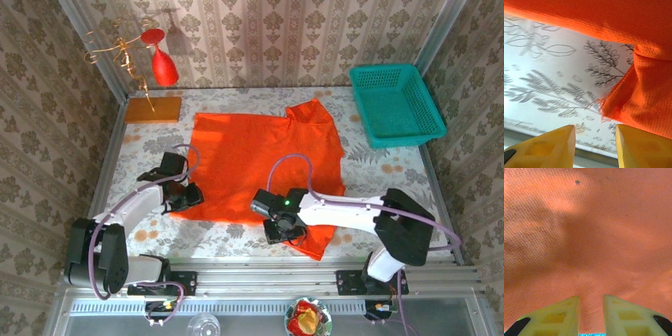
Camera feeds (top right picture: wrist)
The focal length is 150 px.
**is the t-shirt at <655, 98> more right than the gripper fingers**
yes

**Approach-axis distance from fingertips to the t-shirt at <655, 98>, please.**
0.012 meters

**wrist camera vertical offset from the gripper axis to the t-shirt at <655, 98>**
0.017 meters up

